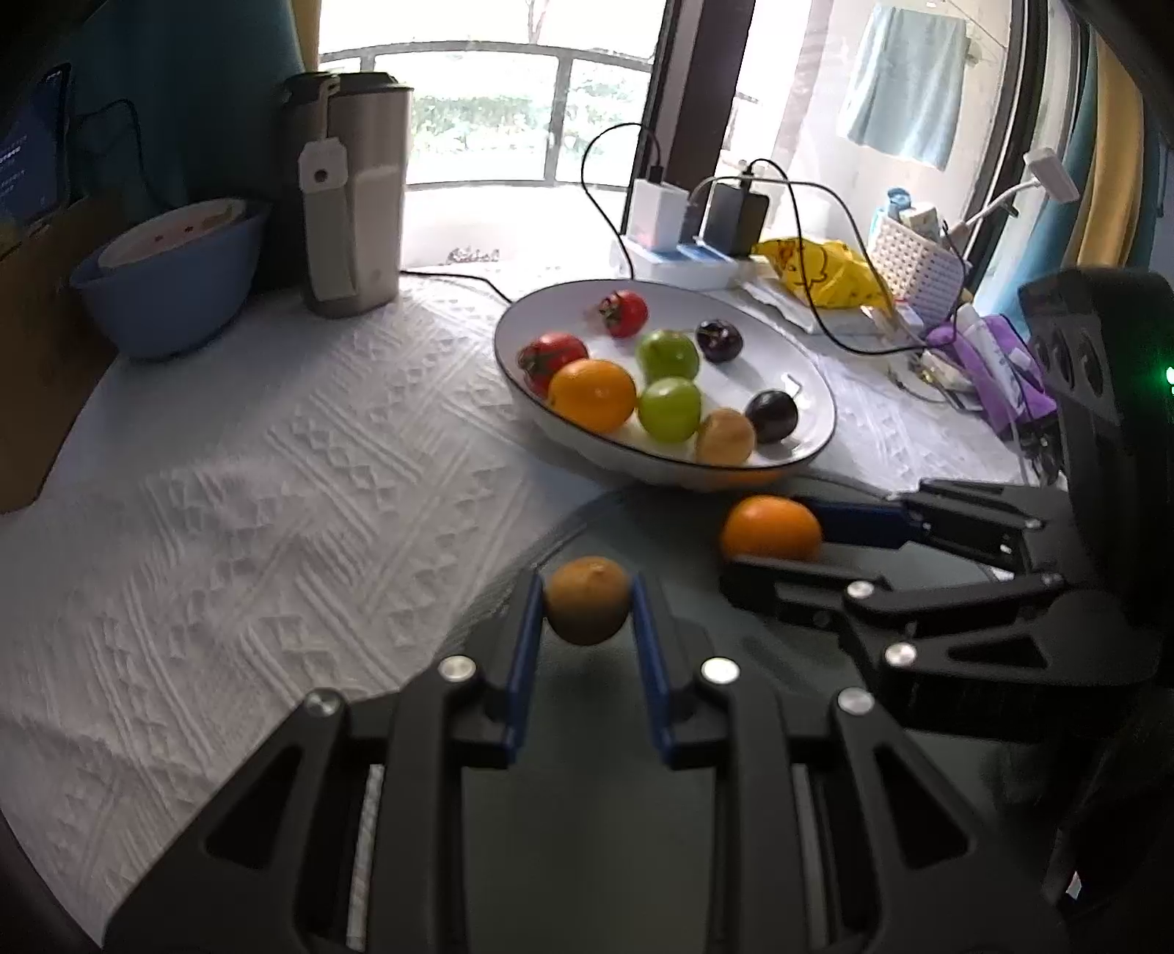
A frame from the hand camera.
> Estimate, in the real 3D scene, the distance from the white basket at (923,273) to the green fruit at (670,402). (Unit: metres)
0.388 metres
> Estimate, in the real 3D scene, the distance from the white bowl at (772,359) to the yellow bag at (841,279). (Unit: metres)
0.146 metres
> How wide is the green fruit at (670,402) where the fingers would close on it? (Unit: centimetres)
2.7 centimetres
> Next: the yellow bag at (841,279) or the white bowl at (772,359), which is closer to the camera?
The white bowl
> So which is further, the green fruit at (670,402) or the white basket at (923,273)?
The white basket
